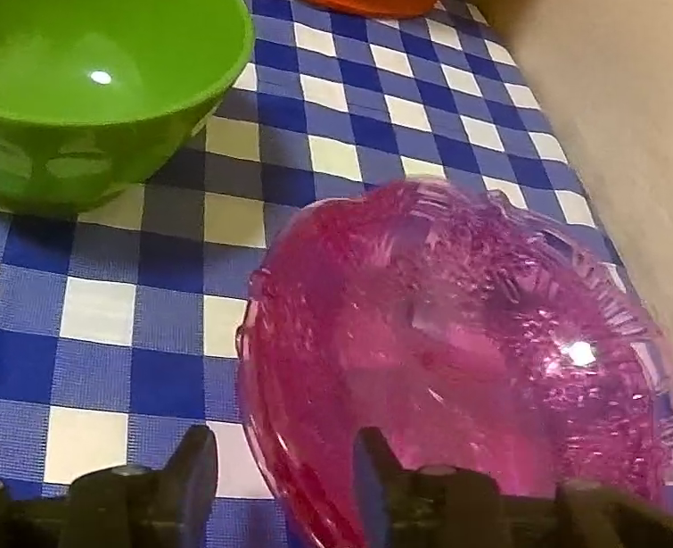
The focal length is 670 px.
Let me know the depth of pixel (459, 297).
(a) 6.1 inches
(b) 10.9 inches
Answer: b
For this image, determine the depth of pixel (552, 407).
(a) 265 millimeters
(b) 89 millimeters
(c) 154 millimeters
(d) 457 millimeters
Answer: a
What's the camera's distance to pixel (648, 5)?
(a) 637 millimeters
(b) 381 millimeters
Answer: b
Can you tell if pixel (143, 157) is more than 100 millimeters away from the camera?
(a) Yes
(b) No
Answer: a
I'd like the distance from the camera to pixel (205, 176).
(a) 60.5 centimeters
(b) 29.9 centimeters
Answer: b
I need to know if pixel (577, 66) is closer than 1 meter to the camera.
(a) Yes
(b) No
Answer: a
